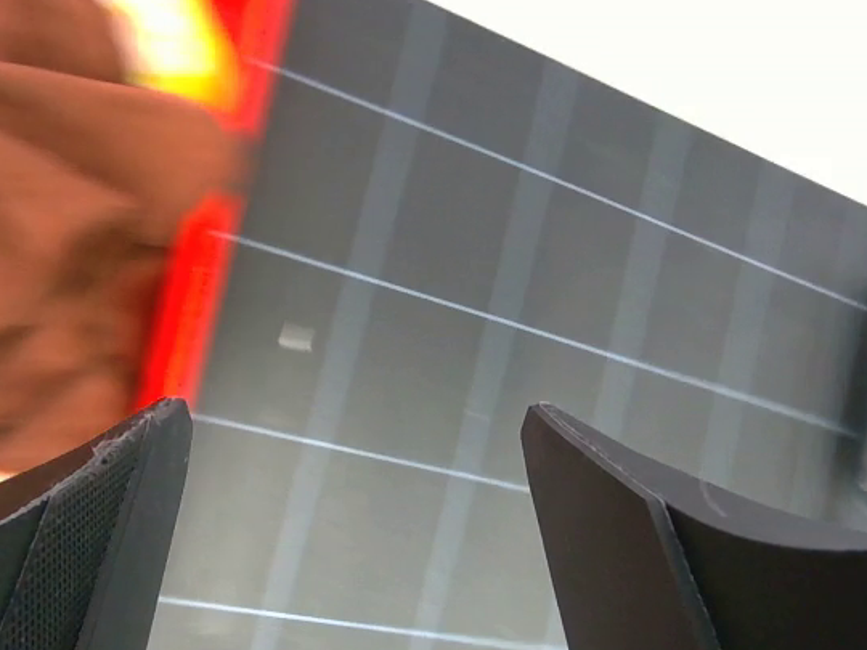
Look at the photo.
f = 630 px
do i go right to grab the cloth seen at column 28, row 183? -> nope
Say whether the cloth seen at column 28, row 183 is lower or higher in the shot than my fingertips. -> In the shot, the cloth seen at column 28, row 183 appears higher than the fingertips.
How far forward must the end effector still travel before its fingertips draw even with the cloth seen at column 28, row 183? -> It's 15.8 cm.
